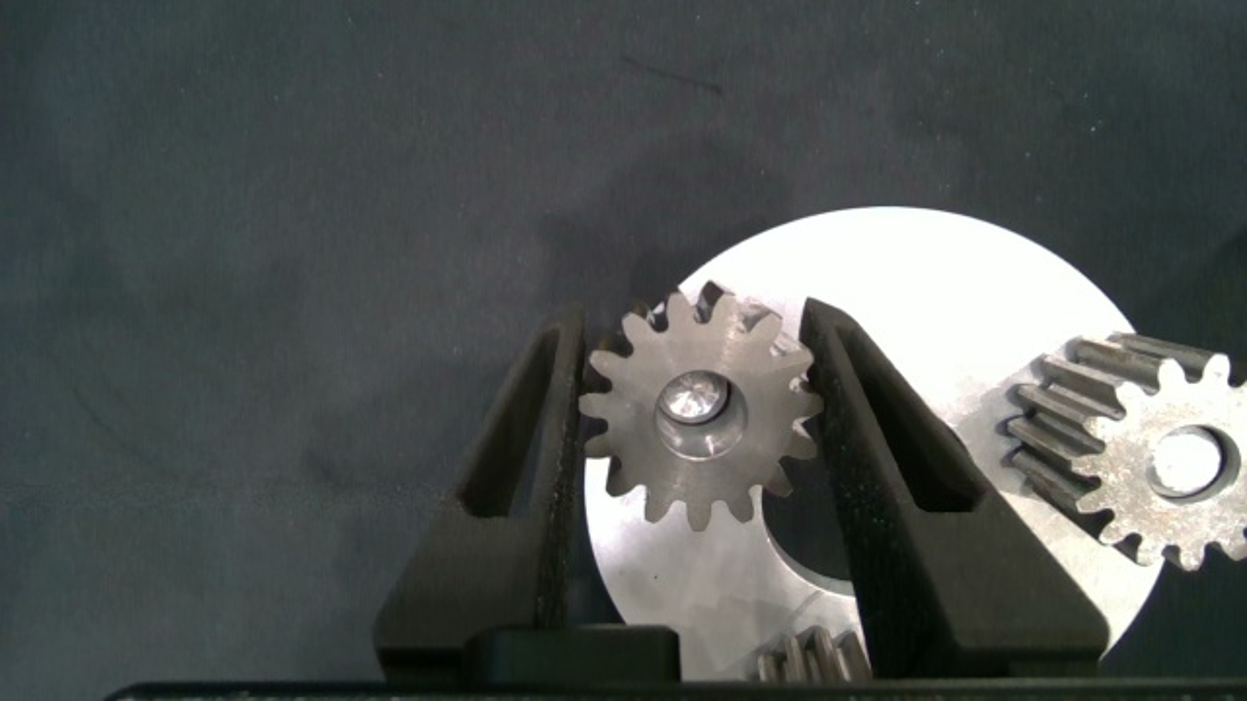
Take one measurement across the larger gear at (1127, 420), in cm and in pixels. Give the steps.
True size ≈ 4.4 cm
Endpoints: (1127, 335), (1127, 550)
Size in the image = 550 − 335 = 215 px
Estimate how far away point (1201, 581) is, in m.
0.154
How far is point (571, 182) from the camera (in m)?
0.155
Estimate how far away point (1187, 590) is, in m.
0.155
